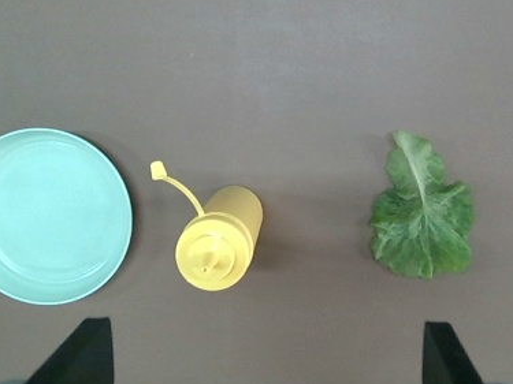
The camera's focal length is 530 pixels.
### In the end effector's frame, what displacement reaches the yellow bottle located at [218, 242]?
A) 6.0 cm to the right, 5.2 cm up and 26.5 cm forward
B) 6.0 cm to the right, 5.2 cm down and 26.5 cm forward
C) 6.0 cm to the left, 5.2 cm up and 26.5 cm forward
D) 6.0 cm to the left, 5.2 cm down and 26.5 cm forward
D)

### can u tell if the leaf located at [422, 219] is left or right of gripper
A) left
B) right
B)

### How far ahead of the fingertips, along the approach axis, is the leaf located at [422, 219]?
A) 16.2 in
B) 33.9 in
A)

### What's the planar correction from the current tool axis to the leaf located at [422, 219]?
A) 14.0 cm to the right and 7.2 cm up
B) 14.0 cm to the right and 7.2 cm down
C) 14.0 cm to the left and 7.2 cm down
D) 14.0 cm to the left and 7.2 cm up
B)

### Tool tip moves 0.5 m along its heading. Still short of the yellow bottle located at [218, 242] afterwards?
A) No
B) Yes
A)

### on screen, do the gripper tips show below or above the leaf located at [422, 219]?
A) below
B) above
A)

